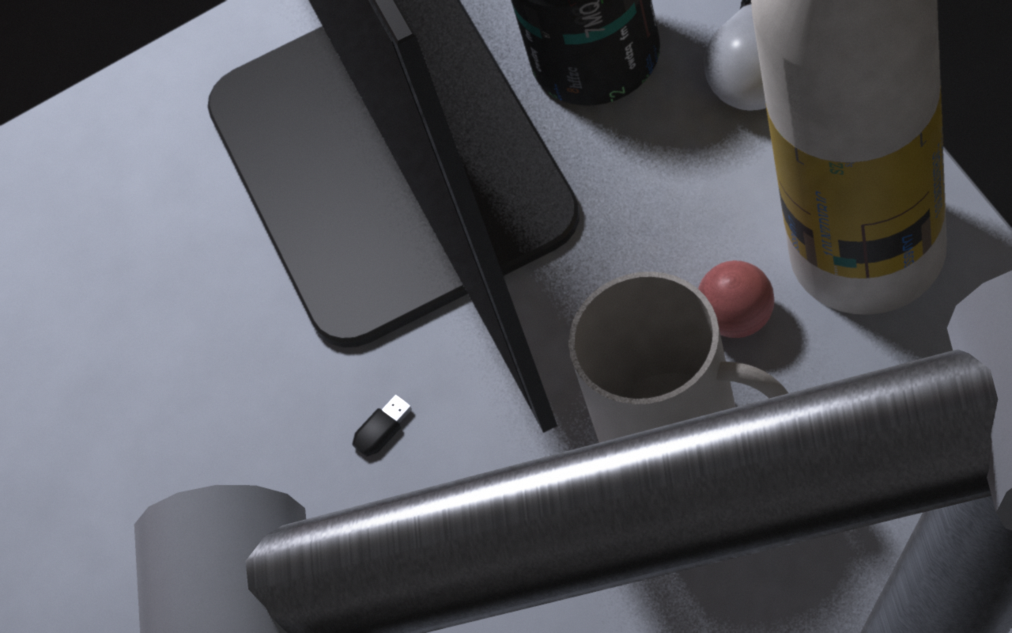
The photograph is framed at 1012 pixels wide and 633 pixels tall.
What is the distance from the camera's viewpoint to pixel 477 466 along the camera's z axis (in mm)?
1295

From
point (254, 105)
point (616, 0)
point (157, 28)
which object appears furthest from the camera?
point (157, 28)

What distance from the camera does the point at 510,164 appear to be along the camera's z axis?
137.8cm

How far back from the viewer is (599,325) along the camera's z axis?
122.7 cm

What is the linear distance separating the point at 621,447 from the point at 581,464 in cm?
1.4

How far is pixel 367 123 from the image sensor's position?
141.1cm

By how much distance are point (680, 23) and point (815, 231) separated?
232mm

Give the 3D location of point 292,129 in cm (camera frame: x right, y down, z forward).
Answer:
(-13.0, -11.3, 141.9)

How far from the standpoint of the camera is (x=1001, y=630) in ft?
2.721

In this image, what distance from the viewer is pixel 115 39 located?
89.71 inches

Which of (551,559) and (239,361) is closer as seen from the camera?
(551,559)

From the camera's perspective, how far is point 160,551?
79.7cm

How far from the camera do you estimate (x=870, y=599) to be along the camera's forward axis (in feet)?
3.985

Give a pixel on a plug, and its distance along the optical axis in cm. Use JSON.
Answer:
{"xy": [380, 426], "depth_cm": 130.9}

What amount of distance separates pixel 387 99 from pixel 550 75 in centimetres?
30.7

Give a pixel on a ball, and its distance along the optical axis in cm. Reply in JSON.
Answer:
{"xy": [738, 297], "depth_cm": 127.0}

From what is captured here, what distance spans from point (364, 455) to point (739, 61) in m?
0.309

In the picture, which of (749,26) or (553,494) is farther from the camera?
(749,26)

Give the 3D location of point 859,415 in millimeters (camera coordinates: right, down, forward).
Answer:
(110, 31, 728)
